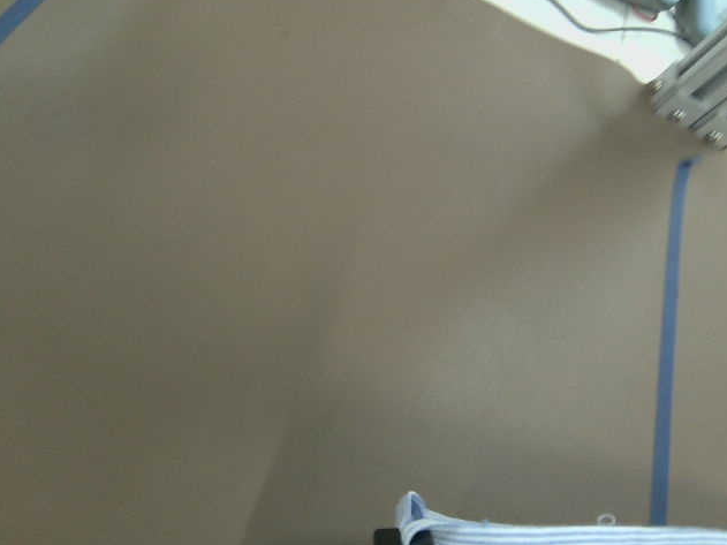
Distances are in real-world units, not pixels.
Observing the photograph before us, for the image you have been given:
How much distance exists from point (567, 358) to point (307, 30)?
244 millimetres

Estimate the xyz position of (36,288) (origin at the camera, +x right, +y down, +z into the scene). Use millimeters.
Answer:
(-138, 7, 226)

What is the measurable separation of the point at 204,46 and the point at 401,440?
236 mm

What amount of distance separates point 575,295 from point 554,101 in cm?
14.3

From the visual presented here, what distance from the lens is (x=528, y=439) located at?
0.849ft

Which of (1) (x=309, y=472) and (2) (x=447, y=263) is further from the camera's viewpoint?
(2) (x=447, y=263)

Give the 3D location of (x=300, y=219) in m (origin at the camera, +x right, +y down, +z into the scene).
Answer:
(-0.032, -0.027, 0.275)

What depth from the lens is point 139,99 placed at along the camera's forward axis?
0.28 m

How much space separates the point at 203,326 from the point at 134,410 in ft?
0.14

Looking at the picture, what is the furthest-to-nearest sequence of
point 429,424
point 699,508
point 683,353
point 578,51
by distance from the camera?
point 578,51
point 683,353
point 699,508
point 429,424

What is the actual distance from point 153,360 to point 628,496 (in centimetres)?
23.3

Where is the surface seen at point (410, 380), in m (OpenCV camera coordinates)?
(0.023, 0.052, 0.255)

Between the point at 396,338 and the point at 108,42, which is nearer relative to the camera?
the point at 396,338

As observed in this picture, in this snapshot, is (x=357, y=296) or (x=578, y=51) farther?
(x=578, y=51)

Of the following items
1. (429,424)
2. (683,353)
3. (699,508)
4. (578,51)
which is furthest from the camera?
(578,51)

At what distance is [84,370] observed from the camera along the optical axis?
0.718 ft

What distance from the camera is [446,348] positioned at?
0.27 m

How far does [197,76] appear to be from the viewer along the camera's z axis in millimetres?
292

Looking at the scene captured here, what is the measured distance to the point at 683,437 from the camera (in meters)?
0.28

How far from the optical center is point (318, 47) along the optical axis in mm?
324

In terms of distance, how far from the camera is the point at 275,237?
26.7 cm

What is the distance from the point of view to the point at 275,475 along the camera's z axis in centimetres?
22.3

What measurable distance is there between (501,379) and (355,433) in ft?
0.26
